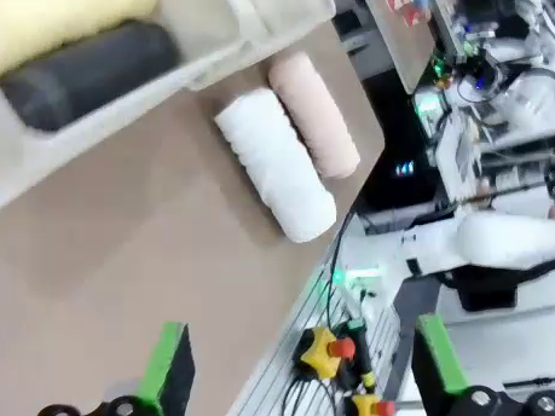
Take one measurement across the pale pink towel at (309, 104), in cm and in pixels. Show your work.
Actual size ~ 21.7 cm
Edge pixels: (284, 58), (348, 176)
Size in the image = sqrt((348 - 284)**2 + (176 - 58)**2) = 134 px
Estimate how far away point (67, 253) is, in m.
0.348
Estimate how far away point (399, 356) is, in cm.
120.4
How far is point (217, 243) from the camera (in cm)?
51.0
